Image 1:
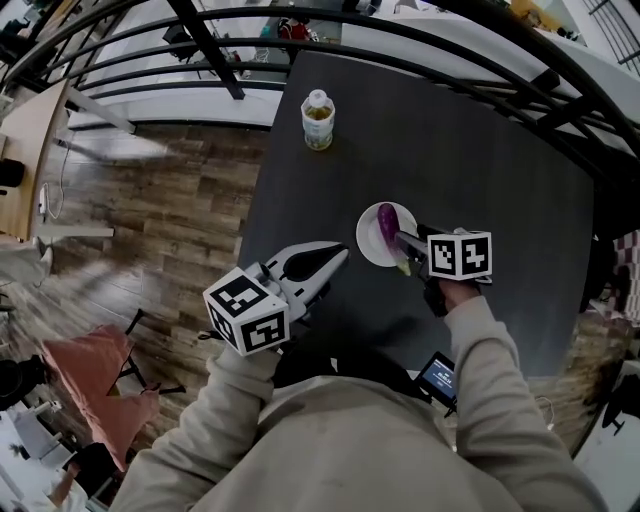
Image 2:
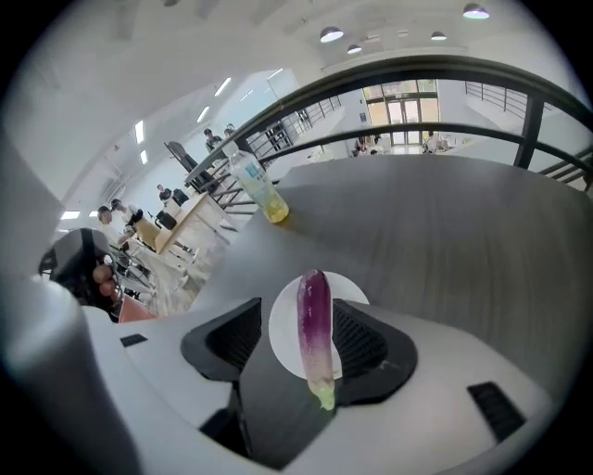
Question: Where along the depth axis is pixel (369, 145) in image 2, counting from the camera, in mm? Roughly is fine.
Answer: 5608

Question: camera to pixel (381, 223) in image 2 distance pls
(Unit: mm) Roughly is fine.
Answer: 227

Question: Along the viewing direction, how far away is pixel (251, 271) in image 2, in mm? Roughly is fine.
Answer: 299

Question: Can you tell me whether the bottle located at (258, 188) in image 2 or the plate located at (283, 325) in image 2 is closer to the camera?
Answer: plate

